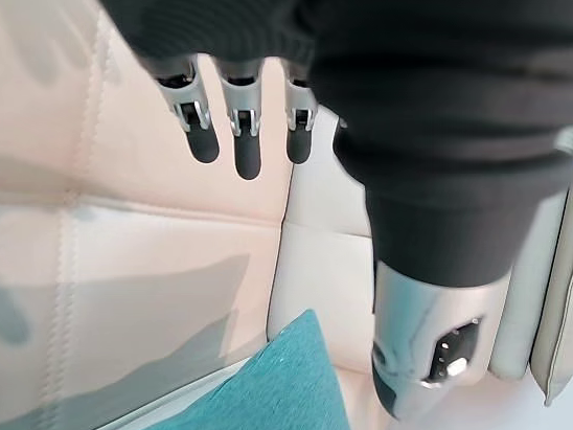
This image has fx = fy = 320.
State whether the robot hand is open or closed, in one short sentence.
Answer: The robot hand is open, with its fingers extended.
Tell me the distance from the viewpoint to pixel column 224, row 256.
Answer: roughly 340 mm
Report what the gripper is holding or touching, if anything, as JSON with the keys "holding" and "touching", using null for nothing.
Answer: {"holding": null, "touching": null}
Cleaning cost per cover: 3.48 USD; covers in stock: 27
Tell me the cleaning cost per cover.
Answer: 3.48 USD
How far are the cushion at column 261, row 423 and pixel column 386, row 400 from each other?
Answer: roughly 137 mm
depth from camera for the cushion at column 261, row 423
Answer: roughly 189 mm
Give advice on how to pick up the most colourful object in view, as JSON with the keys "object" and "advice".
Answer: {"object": "teal cushion", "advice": "Pinch the upper corner gently between the thumb and fingers, then lift slowly."}
